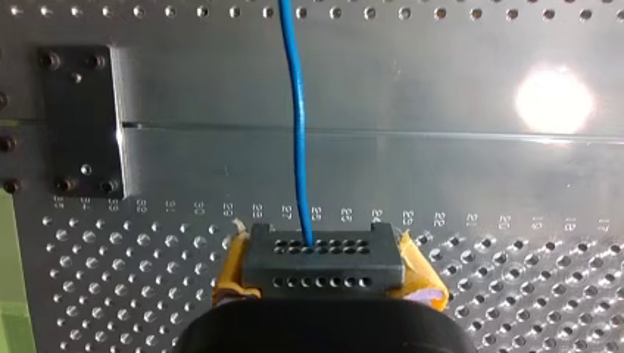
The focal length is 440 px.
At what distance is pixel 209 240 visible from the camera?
0.307m

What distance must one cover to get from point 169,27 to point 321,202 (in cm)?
14.4

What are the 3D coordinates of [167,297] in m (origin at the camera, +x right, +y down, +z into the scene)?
(-0.106, 0.079, 0.321)

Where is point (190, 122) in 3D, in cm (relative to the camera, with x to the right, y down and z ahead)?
(-8.0, -4.3, 28.7)

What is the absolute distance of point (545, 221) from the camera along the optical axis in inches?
11.06

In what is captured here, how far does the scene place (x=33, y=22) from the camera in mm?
280

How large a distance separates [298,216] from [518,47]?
0.168 meters

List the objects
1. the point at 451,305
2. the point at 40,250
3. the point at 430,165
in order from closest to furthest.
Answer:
the point at 430,165 → the point at 451,305 → the point at 40,250

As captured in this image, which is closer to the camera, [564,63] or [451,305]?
[564,63]

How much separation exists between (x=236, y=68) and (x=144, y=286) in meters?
0.168

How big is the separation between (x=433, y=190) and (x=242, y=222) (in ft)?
0.421

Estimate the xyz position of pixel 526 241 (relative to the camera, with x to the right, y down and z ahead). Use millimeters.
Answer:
(136, 34, 285)

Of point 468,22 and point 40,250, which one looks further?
point 40,250

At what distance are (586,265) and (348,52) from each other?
204 millimetres

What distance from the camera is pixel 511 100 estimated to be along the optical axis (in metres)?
0.265

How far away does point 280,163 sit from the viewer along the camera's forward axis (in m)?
0.288

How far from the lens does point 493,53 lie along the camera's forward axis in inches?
10.21

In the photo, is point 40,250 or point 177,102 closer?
point 177,102

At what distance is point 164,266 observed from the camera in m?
0.315

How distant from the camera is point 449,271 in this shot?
29.7 centimetres

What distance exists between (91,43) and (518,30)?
258 mm

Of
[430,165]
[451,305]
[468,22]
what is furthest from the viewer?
[451,305]

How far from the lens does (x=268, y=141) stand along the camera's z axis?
285 mm
